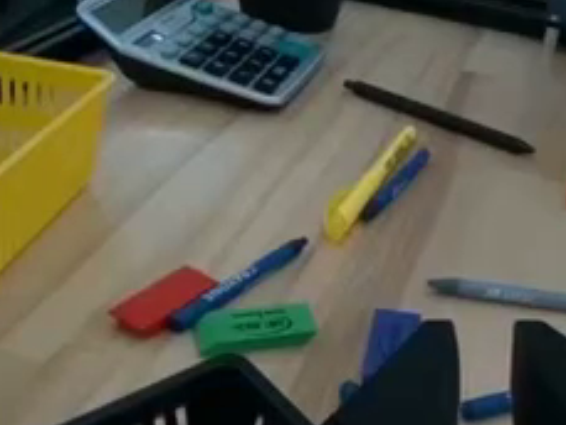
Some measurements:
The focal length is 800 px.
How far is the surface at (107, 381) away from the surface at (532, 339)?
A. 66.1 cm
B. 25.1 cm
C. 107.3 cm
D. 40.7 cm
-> B. 25.1 cm
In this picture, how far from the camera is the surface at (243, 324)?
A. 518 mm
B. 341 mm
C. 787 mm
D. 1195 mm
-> B. 341 mm
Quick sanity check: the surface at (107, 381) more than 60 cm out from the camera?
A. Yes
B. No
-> B. No
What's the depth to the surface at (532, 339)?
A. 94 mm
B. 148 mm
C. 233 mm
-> A. 94 mm
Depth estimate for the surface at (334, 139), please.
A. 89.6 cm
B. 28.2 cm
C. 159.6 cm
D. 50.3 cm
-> D. 50.3 cm
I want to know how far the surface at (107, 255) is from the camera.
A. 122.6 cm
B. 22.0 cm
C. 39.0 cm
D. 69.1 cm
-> C. 39.0 cm
